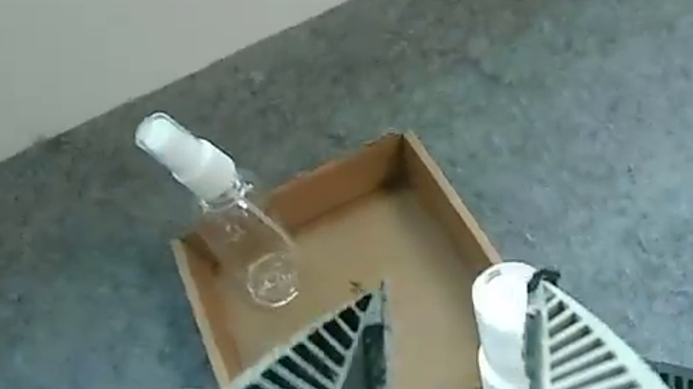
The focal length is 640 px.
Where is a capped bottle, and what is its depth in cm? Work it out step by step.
Position in the image: (241, 230)
Opposite edges: (197, 224), (252, 185)
Size in pixels = √((252 − 197)² + (224 − 185)²) = 67 px
Actual size ≈ 3.2 cm
Depth = focal length × actual size ÷ size in pixels = 640 × 3.2 ÷ 67 = 30.6 cm
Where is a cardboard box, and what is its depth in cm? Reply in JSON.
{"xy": [439, 215], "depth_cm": 38.3}
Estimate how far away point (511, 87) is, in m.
0.452
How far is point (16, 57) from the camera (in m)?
0.423
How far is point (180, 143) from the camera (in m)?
0.274
